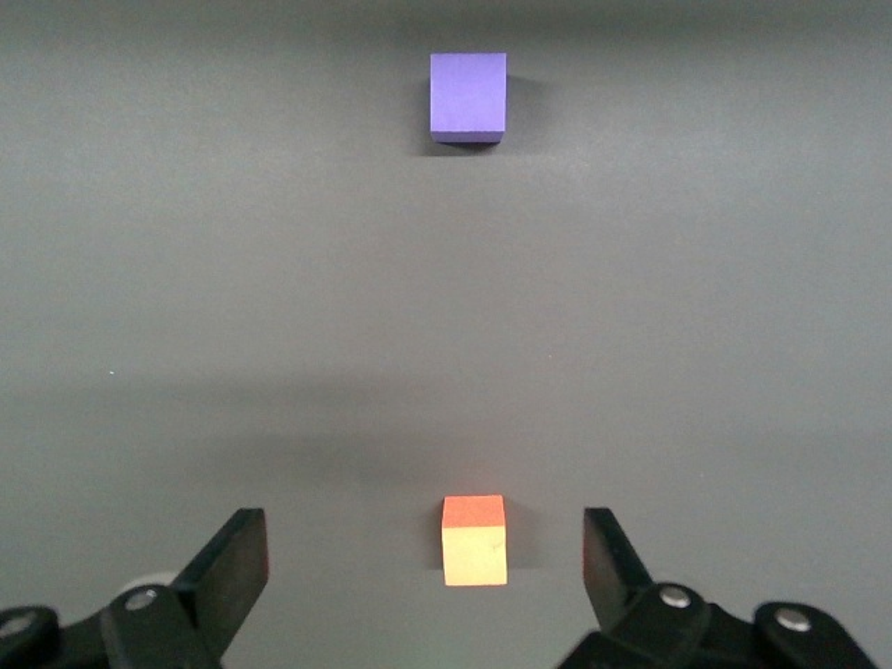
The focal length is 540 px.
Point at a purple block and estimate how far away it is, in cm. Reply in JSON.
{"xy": [468, 82], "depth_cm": 42.7}
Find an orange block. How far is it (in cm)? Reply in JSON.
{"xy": [475, 560], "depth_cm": 51.2}
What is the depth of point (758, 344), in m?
0.518
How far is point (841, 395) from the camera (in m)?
0.524
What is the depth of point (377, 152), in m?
0.497
